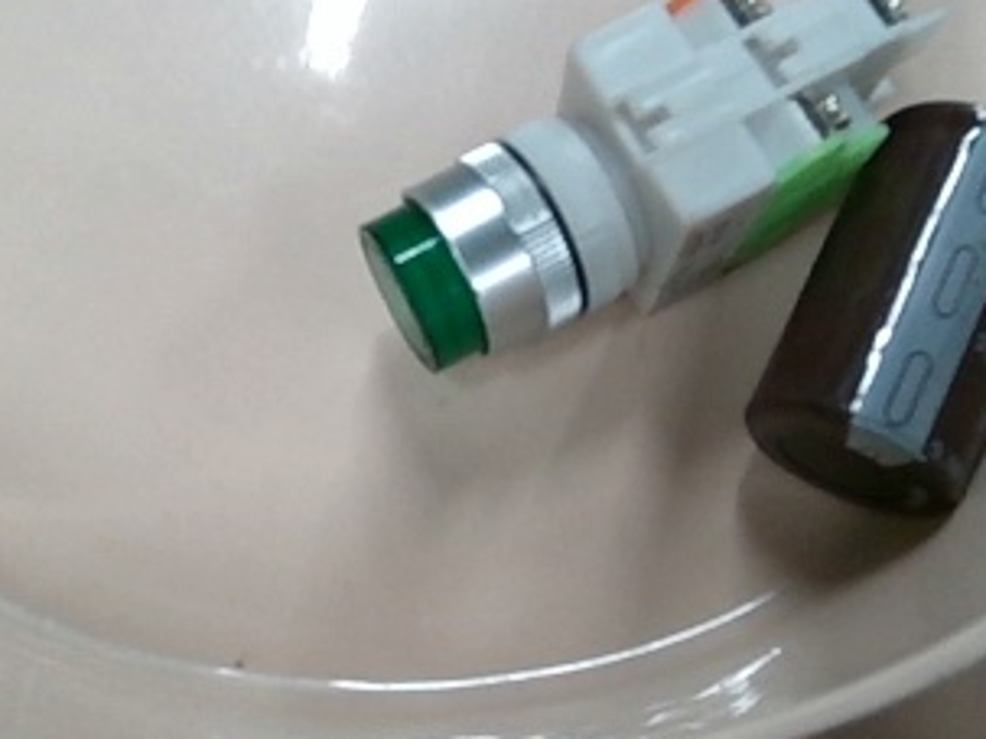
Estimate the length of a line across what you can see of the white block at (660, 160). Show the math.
True span ≈ 3.9 cm
Endpoints: (571, 57), (743, 256)
Span in pixels = sqrt((743 - 571)^2 + (256 - 57)^2) = 263 px
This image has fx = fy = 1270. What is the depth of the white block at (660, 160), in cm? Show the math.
Distance = focal length * true span / span in pixels = 1270 * 3.9 / 263 = 18.8 cm
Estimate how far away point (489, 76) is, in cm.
20.7
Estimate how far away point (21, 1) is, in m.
0.207
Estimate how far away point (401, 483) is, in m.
0.188
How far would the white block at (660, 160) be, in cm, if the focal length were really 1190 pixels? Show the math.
Distance = focal length * true span / span in pixels = 1190 * 3.9 / 263 = 17.6 cm
